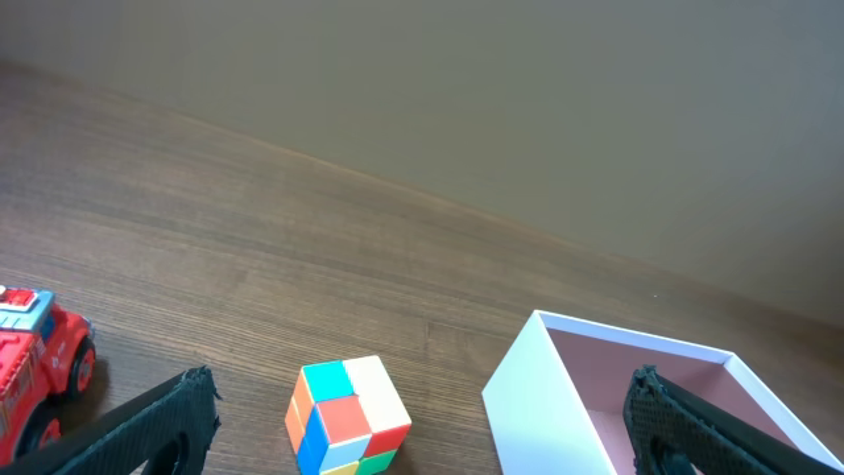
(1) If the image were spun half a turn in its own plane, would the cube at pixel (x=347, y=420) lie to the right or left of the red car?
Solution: left
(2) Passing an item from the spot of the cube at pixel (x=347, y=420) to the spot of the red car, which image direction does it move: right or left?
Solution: left
